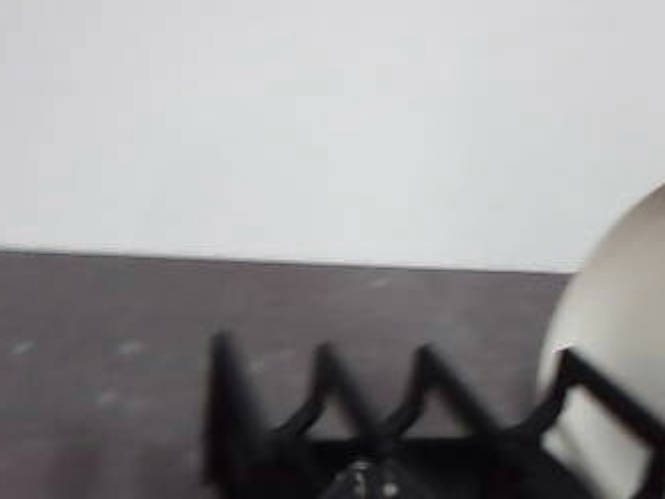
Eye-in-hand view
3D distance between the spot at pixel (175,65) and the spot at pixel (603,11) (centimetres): 36
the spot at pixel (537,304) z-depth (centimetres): 77
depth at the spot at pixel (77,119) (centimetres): 72
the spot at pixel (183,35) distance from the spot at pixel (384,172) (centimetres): 20
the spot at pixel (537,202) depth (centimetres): 84
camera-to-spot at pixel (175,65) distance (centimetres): 72
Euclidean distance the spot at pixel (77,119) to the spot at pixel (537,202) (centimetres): 41
